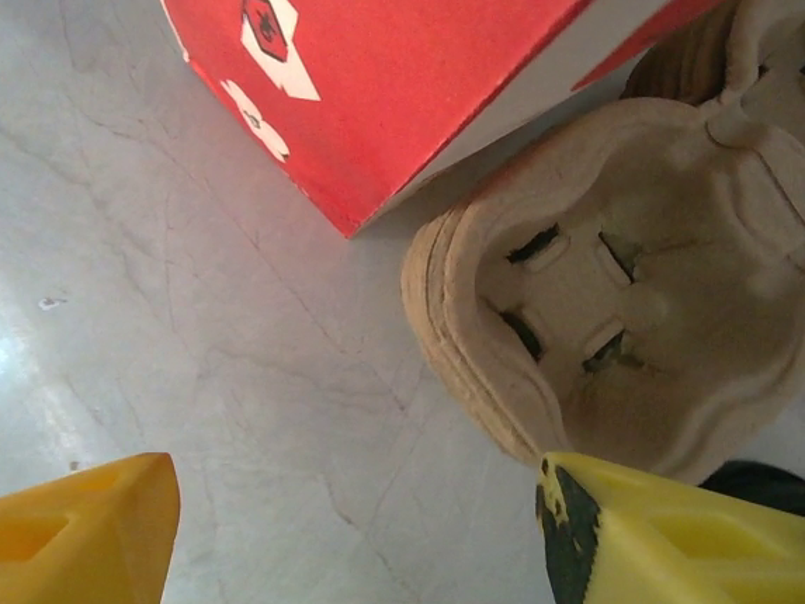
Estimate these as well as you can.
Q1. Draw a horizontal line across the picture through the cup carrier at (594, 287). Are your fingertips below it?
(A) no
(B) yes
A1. B

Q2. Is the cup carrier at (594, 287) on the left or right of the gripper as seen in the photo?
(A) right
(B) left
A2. A

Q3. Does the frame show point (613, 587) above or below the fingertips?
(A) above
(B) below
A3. B

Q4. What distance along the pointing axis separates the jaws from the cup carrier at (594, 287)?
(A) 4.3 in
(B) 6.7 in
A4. A

